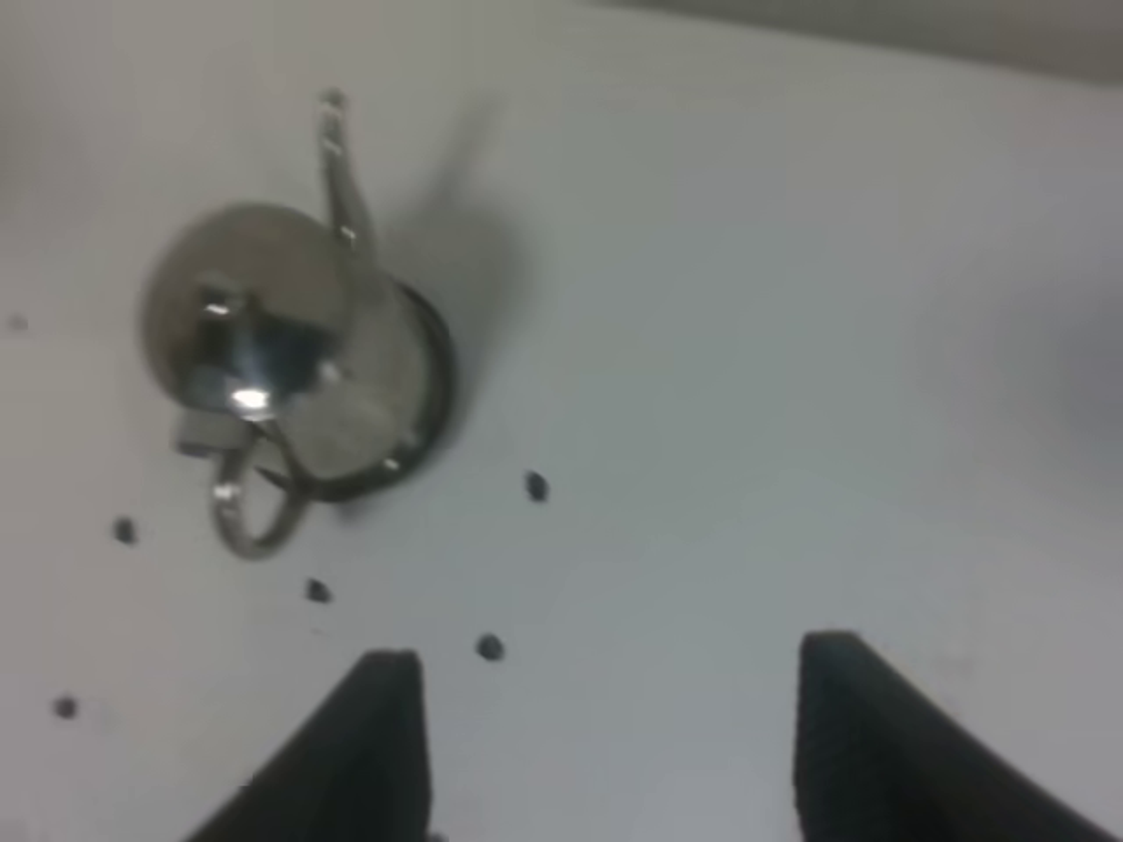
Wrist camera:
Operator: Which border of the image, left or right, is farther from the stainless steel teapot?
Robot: right
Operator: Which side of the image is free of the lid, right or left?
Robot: right
